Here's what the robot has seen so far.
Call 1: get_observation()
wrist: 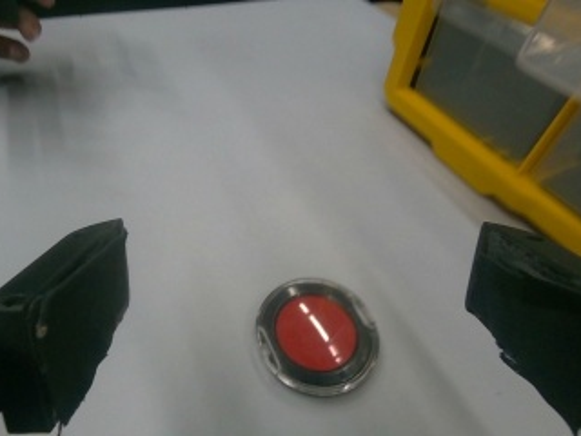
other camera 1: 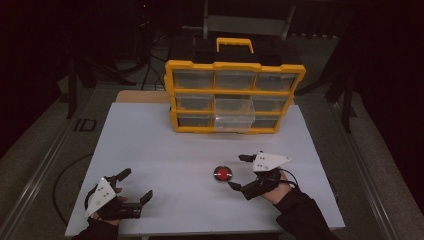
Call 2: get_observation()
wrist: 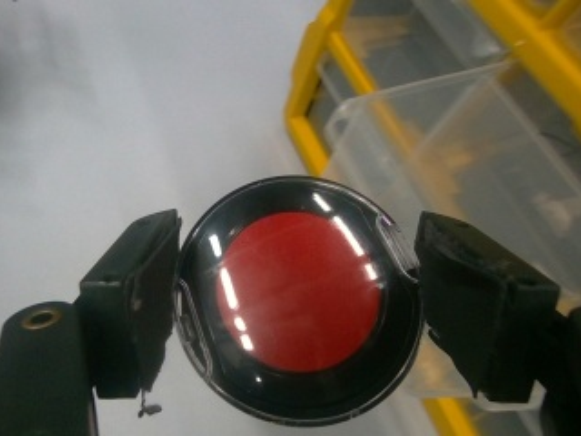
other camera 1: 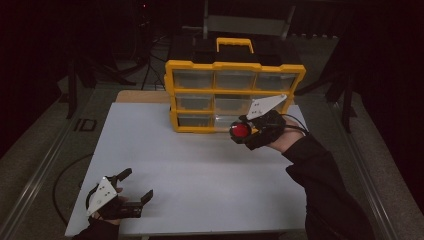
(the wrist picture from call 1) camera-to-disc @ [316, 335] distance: 19.6 centimeters
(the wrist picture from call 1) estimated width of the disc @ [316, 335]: 5.8 centimeters
